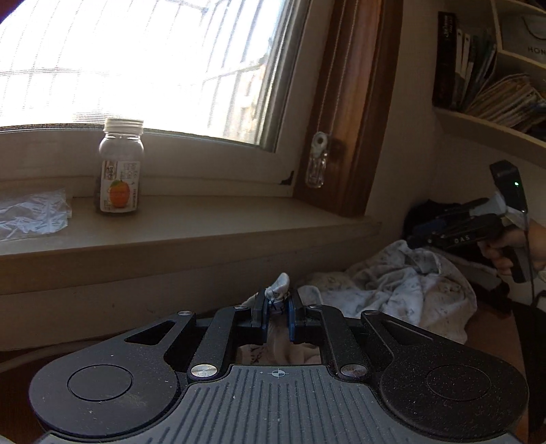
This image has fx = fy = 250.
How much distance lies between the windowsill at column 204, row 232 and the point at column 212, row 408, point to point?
Roughly 171 mm
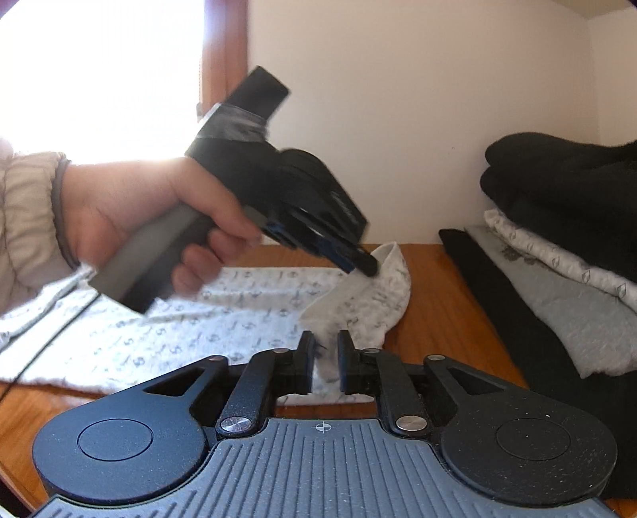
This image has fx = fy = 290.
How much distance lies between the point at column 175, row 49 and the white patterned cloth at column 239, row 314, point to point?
Roughly 582 mm
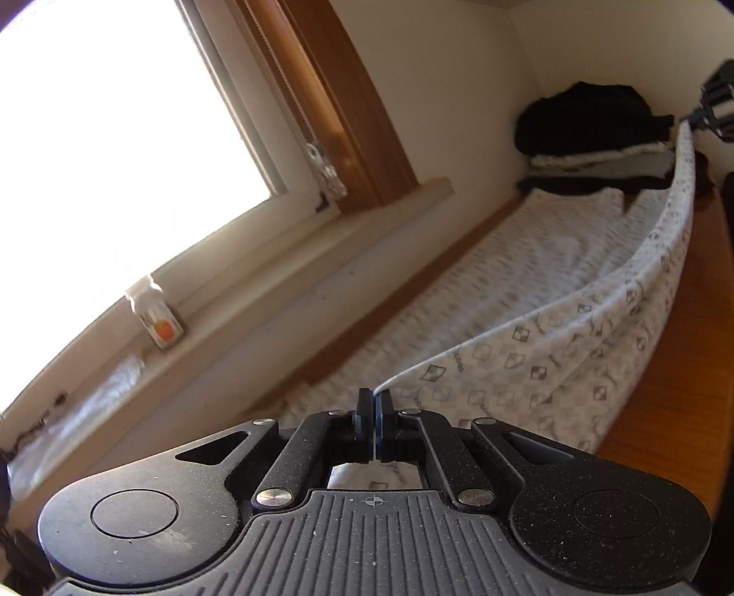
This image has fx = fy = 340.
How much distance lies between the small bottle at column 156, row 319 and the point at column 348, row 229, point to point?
Roughly 253 mm
